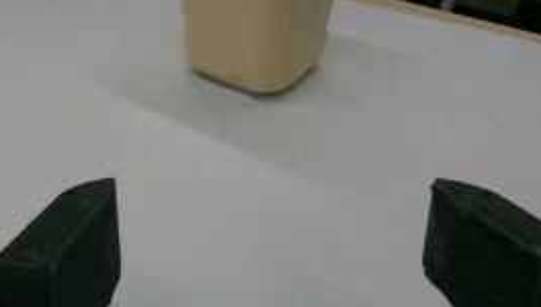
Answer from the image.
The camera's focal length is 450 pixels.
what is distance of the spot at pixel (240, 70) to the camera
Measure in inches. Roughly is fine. 11 inches
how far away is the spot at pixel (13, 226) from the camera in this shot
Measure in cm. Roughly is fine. 20 centimetres
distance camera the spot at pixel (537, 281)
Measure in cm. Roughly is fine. 7 centimetres
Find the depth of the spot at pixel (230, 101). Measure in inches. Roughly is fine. 12 inches
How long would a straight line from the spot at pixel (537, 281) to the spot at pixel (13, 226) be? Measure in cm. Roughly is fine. 20 centimetres
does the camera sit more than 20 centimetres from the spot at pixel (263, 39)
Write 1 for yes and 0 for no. 1
